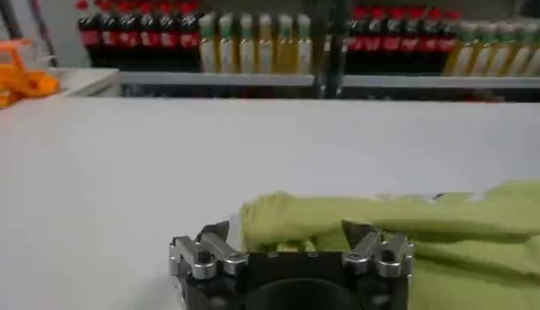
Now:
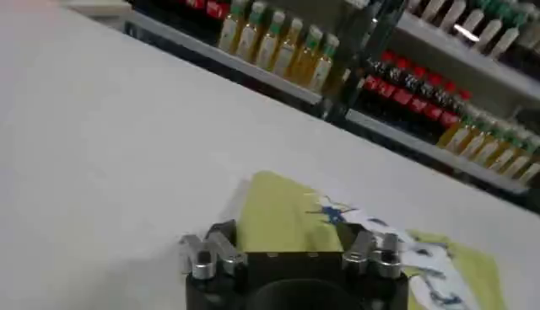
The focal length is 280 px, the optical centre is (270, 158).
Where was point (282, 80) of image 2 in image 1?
[271, 76]
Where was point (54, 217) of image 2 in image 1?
[123, 257]
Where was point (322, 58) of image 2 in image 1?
[301, 40]
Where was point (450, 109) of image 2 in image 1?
[444, 35]
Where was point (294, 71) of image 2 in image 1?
[279, 63]
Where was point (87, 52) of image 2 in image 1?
[99, 126]
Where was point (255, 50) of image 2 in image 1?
[237, 60]
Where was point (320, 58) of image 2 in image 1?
[298, 41]
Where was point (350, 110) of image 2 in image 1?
[344, 77]
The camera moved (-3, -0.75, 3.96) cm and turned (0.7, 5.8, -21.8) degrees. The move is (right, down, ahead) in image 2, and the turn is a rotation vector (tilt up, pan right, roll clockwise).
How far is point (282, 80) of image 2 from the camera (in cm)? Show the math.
Same point in image 1: (271, 76)
Lens distortion: small
With the camera's turn undone = (271, 76) rotated by (-0.7, -5.8, 21.8) degrees = (273, 81)
Shift in x = 273 - 282 = -9 px, too small to triangulate
Depth by eye ≈ 101.1 cm
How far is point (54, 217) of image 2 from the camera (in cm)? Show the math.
Same point in image 1: (123, 257)
Lens distortion: small
With the camera's turn undone = (123, 257) rotated by (-0.7, -5.8, 21.8) degrees = (55, 196)
Shift in y = 196 - 217 = -21 px
Pixels from centre = 196 - 158 = 38 px
Depth = (focal length · move down - pixels from centre · move ahead) / shift = (280 · (-0.75) - 38 · 3.96) / (-21) = (-210 - 150.48) / (-21) = -360.48 / (-21) = 17.2 cm
